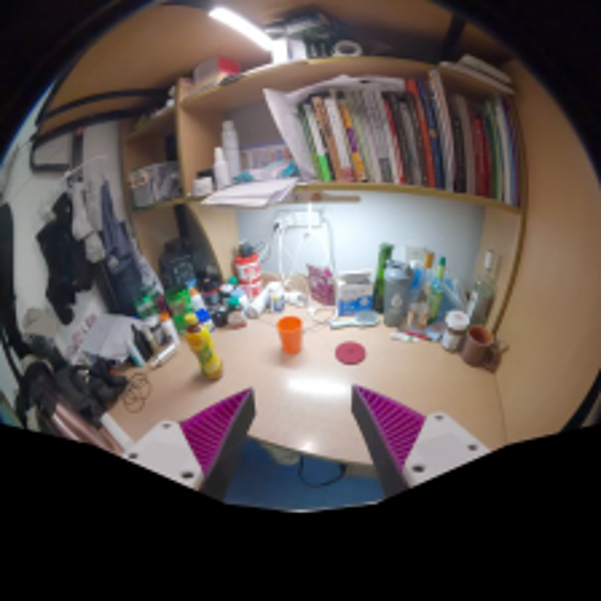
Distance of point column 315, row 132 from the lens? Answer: Close to 19.3 inches.
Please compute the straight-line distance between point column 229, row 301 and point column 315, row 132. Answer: That's roughly 23.7 inches.
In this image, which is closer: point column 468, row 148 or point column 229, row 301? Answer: Point column 468, row 148, by the look of it.
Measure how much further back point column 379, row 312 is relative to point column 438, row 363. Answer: Close to 9.1 inches.
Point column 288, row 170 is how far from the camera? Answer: Looks like 22.4 inches.
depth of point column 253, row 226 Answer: 38.9 inches.
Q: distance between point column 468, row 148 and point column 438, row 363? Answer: Roughly 24.3 inches in a straight line.
